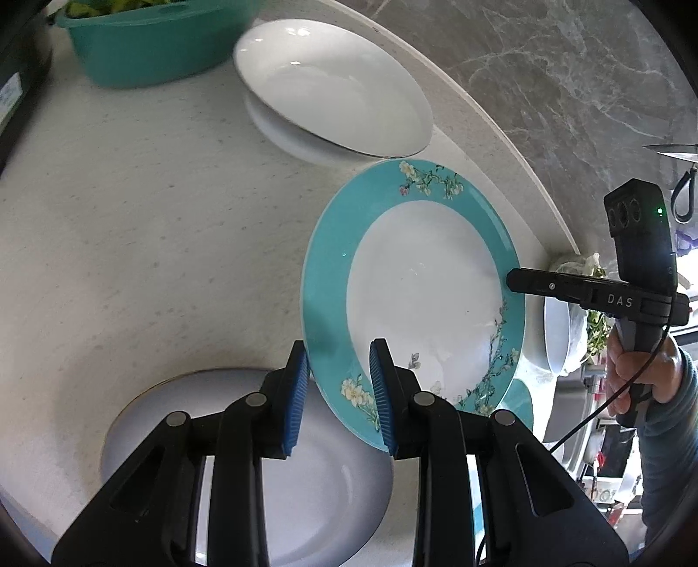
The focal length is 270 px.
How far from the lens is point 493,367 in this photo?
182 mm

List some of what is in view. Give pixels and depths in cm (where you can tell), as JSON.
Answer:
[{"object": "white plate", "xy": [270, 471], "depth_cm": 13.7}, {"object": "teal-rimmed plate", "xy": [418, 300], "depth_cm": 16.6}, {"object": "teal basin", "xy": [149, 48]}, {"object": "stacked white plates", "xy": [337, 87], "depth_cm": 20.6}]

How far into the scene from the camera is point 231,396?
0.136 metres

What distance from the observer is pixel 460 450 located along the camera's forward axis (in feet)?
0.164

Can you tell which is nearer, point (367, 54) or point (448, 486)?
point (448, 486)

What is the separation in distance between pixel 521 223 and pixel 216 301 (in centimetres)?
44.8

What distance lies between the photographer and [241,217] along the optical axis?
0.163 metres

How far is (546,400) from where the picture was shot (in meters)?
0.349

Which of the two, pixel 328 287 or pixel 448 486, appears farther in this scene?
pixel 328 287

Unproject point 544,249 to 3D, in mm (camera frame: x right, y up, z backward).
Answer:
(388, 61, -406)

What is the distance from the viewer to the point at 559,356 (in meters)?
0.266

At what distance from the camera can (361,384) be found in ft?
0.445

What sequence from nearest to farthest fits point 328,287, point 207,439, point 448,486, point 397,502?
point 448,486 → point 207,439 → point 328,287 → point 397,502

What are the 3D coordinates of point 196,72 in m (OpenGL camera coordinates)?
(-0.127, 0.182, -0.155)

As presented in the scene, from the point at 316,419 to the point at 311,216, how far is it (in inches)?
5.43

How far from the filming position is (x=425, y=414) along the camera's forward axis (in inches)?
2.56

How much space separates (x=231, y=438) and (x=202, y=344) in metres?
0.097

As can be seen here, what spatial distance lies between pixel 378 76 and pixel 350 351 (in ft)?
0.805
